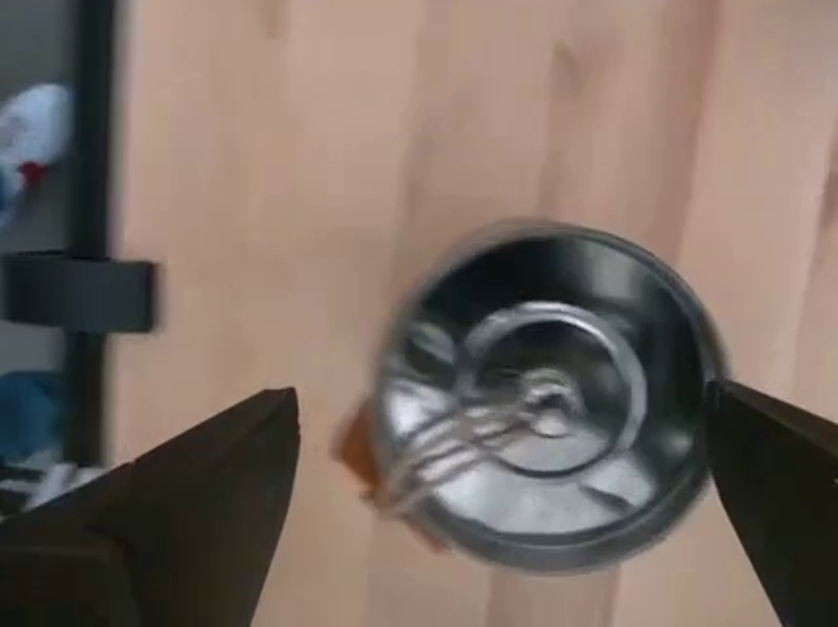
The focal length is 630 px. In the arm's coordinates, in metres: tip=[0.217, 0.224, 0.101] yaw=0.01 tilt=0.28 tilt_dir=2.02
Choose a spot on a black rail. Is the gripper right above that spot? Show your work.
Black rail: at (92, 238)
Where the gripper would land: (507, 386)
Error right in the image ≈ -0.153 m
Error up in the image ≈ 0.029 m
Image right, in the arm's axes = (cos(yaw), sin(yaw)) = (cos(0.01), sin(0.01)) = (1.000, 0.010)
Image up, in the arm's axes = (-sin(yaw), cos(yaw)) = (-0.010, 1.000)
Move = error right * image right + error up * image up = -0.153 * (1.000, 0.010) + 0.029 * (-0.010, 1.000) = (-0.153, 0.027) m
Target = tip + move = (0.217, 0.224) + (-0.153, 0.027) = (0.064, 0.251) m
Distance to move = sqrt((-0.153)^2 + 0.027^2) = 0.155 m
Lined up (within 0.02 m)? 0.155 >= 0.02, so no
